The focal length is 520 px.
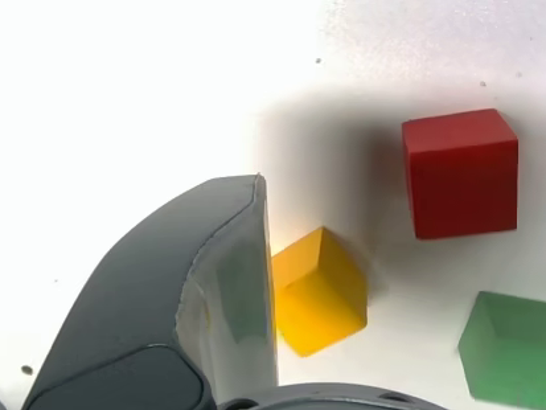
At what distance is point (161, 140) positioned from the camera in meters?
0.257

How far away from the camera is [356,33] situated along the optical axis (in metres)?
0.222

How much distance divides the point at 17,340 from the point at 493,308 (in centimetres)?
29.7

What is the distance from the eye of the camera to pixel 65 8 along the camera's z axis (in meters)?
0.233

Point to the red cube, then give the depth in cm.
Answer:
(462, 172), 20.2 cm

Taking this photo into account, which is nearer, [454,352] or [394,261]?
[394,261]

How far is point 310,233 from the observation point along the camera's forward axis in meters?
0.268

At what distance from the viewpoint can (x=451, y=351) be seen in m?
0.292

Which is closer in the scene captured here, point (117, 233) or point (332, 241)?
point (332, 241)

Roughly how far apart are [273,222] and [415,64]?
0.103 metres

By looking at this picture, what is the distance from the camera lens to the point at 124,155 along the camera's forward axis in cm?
26.3

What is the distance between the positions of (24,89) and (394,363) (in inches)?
9.87

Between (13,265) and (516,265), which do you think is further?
(13,265)

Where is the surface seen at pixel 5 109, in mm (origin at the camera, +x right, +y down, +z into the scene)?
(-136, -49, 260)

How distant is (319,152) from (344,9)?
0.064 meters

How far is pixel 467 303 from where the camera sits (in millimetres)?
276

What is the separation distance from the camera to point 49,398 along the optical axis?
6.8cm

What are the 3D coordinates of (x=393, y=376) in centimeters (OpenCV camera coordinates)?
(7.2, 10.3, 30.7)
